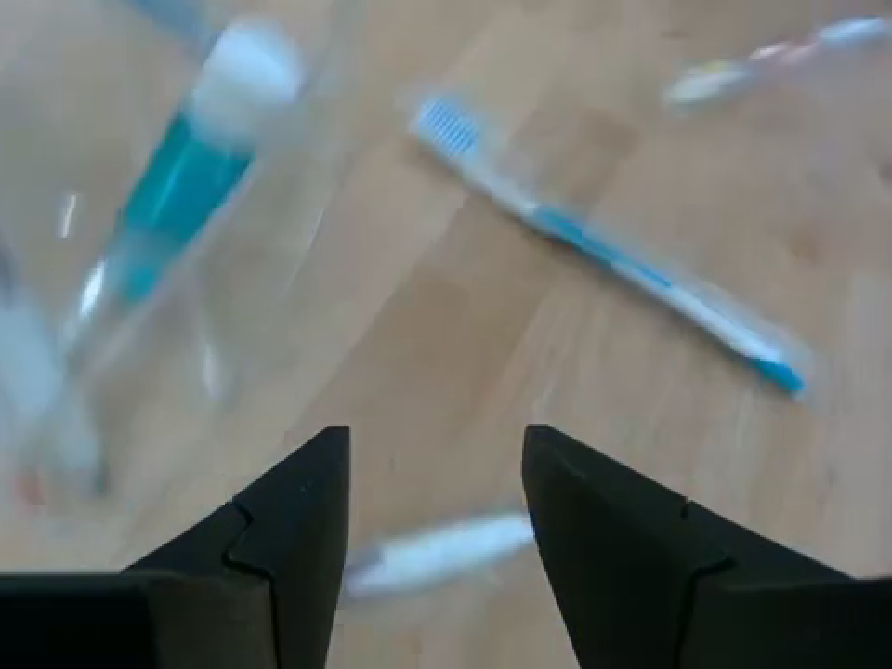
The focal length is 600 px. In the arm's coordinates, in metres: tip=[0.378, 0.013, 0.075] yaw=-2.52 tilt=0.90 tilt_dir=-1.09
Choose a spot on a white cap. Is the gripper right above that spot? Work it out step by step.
White cap: pixel (251, 71)
Where the gripper would land: (369, 538)
Error right in the picture ~ -0.042 m
Error up in the picture ~ 0.085 m
Picture right, in the arm's axes = (cos(yaw), sin(yaw)) = (cos(-2.52), sin(-2.52)) = (-0.813, -0.582)
Picture up, in the arm's axes = (-sin(yaw), cos(yaw)) = (0.582, -0.813)
Move = error right * picture right + error up * picture up = -0.042 * (-0.813, -0.582) + 0.085 * (0.582, -0.813) = (0.084, -0.045) m
New position = tip + move = (0.378, 0.013) + (0.084, -0.045) = (0.462, -0.032) m
Distance to move = sqrt(0.084**2 + (-0.045)**2) = 0.095 m
Lined up (within 0.02 m)? 0.095 >= 0.02, so no
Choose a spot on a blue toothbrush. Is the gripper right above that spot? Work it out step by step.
Blue toothbrush: pixel (445, 127)
Where the gripper would land: (369, 538)
Error right in the picture ~ 0.030 m
Error up in the picture ~ 0.171 m
Picture right, in the arm's axes = (cos(yaw), sin(yaw)) = (cos(-2.52), sin(-2.52)) = (-0.813, -0.582)
Picture up, in the arm's axes = (-sin(yaw), cos(yaw)) = (0.582, -0.813)
Move = error right * picture right + error up * picture up = 0.030 * (-0.813, -0.582) + 0.171 * (0.582, -0.813) = (0.075, -0.156) m
New position = tip + move = (0.378, 0.013) + (0.075, -0.156) = (0.453, -0.143) m
Distance to move = sqrt(0.075**2 + (-0.156)**2) = 0.173 m
Lined up (within 0.02 m)? 0.173 >= 0.02, so no
